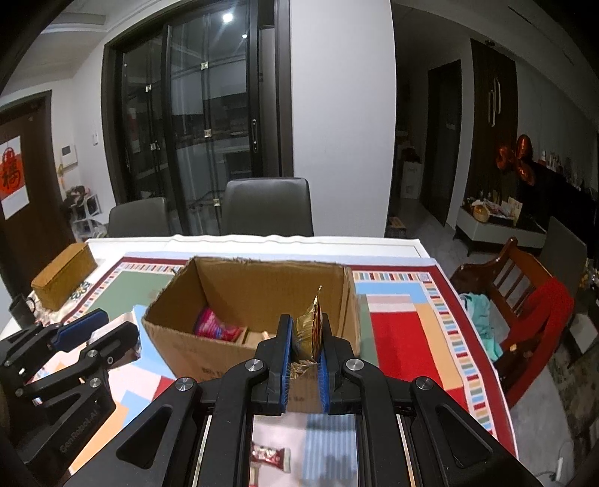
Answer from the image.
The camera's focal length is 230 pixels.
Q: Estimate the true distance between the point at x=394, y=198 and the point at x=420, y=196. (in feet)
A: 1.4 feet
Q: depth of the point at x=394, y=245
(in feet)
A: 2.1 feet
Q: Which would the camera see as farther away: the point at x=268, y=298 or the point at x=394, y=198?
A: The point at x=394, y=198
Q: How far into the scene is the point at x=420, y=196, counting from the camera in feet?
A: 10.2 feet
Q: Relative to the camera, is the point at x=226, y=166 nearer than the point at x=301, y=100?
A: No
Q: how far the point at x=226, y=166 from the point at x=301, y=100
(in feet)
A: 2.2 feet
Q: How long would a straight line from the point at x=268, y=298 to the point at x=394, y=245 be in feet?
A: 1.4 feet
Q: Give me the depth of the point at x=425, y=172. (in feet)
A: 9.2 feet
